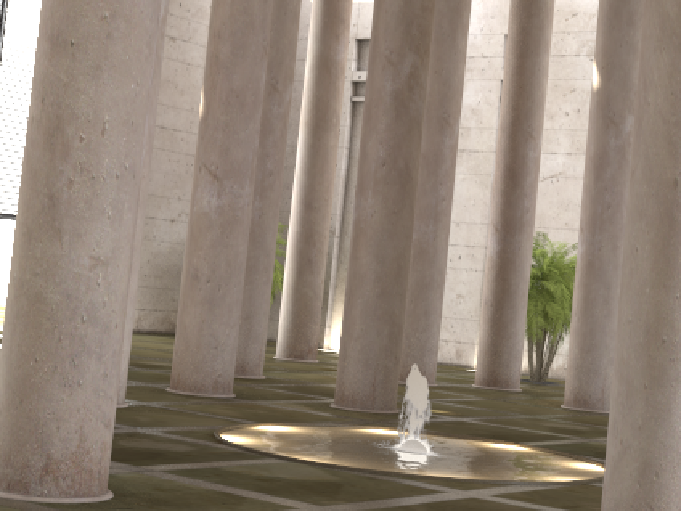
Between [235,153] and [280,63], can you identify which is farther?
[280,63]

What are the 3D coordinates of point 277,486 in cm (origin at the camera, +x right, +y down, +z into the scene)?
(-48, 174, 1095)

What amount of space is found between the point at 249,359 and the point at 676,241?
1311 cm

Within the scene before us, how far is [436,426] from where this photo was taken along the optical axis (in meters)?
16.9

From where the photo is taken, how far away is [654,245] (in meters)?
9.50

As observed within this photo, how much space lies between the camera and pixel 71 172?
9392mm

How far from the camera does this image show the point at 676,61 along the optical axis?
950 centimetres

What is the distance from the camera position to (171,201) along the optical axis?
110 ft

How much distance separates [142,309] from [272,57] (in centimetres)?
1238

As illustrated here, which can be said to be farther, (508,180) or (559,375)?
(559,375)

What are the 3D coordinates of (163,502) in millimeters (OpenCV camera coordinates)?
(-1187, 1652, 9743)

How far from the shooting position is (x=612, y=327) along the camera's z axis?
21.7 meters

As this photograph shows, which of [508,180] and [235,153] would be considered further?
[508,180]

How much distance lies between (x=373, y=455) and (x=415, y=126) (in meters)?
5.92

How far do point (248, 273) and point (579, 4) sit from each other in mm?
11829

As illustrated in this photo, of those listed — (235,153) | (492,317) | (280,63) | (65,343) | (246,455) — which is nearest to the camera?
(65,343)

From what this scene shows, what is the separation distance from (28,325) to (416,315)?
587 inches

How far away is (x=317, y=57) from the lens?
27773mm

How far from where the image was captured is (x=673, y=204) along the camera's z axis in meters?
9.44

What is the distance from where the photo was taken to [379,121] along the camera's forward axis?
713 inches

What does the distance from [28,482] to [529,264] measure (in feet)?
54.1

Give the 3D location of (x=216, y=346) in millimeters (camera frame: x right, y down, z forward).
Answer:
(-1560, 1136, 18132)

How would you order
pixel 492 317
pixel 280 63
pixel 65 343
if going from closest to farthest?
pixel 65 343, pixel 280 63, pixel 492 317
